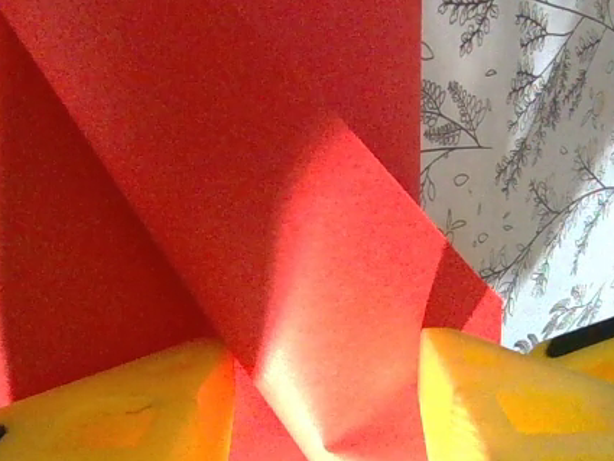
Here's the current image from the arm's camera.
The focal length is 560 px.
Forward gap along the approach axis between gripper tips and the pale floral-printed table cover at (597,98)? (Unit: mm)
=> 114 mm
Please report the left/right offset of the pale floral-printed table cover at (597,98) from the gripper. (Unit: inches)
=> 3.7 in right
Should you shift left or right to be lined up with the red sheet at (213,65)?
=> left
